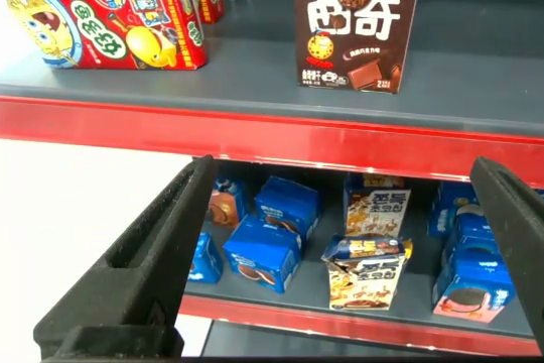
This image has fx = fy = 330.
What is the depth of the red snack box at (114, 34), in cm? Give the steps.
Real size ≈ 14.6 cm
Edge pixels: (29, 34), (201, 34)
Apparent size = 201 − 29 = 172 px
Distance = focal length × real size / apparent size = 330 × 14.6 / 172 = 28.0 cm
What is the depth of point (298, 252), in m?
0.572
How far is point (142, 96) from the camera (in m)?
0.276
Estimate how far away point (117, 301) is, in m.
0.069
